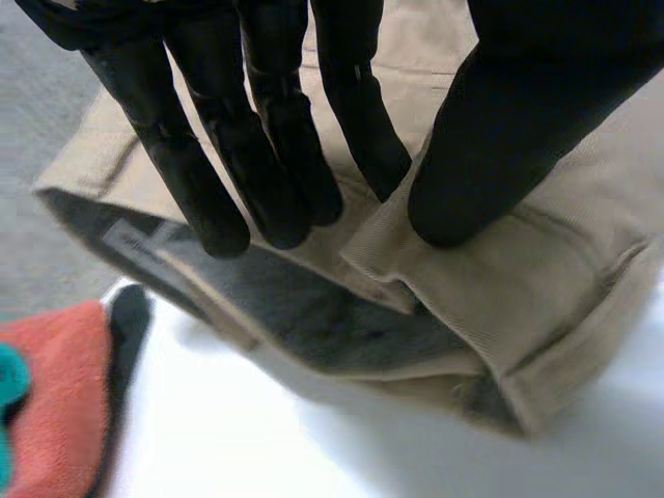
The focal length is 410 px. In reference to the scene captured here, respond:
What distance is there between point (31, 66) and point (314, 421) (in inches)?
24.36

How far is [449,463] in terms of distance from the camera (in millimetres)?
155

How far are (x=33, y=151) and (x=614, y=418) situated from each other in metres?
0.672

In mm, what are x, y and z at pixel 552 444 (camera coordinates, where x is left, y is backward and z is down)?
(-81, -148, 71)

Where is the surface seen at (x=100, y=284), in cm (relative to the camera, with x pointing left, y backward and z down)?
(34.4, -59.7, 4.8)

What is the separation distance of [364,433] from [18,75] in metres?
0.637

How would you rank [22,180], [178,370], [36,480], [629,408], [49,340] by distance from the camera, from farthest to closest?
1. [22,180]
2. [49,340]
3. [178,370]
4. [36,480]
5. [629,408]

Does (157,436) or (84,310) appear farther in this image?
(84,310)

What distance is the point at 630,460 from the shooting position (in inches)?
5.39

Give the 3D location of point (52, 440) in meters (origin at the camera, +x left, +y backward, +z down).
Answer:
(0.155, -0.223, 0.104)

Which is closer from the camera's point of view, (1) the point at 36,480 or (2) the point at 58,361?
(1) the point at 36,480

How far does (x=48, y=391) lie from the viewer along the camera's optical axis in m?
0.261

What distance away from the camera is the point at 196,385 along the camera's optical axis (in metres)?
0.242

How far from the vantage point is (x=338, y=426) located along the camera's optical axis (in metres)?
0.183

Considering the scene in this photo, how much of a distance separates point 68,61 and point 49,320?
1.329 ft

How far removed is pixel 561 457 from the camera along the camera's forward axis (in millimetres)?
144

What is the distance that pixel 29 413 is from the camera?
250mm

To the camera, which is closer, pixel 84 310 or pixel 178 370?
pixel 178 370

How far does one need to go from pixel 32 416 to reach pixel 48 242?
0.394 meters

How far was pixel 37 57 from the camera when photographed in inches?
21.32

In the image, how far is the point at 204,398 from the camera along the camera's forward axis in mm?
230

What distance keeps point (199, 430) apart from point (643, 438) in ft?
0.640

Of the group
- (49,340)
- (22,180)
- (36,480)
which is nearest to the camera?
(36,480)
